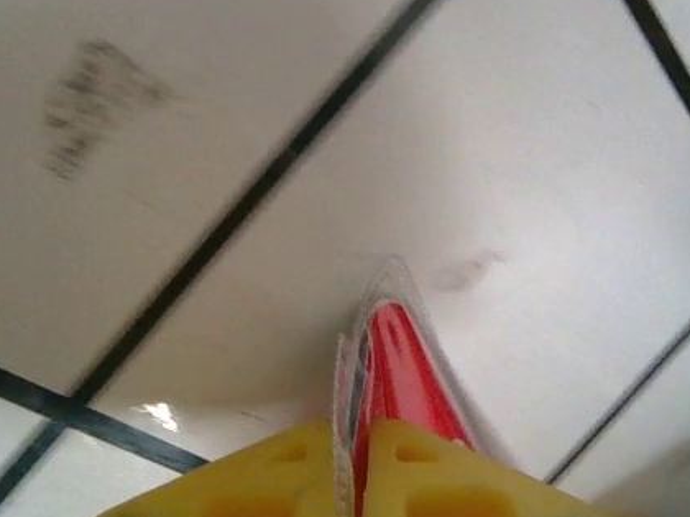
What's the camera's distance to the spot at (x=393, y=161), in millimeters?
Approximately 93 millimeters.
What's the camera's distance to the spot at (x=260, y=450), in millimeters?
Approximately 82 millimeters.
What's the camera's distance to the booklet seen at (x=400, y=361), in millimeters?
Approximately 103 millimeters.
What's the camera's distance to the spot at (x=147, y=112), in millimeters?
Approximately 77 millimeters.
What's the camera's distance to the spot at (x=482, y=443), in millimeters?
Approximately 130 millimeters.
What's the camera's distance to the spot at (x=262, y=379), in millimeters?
Approximately 102 millimeters.
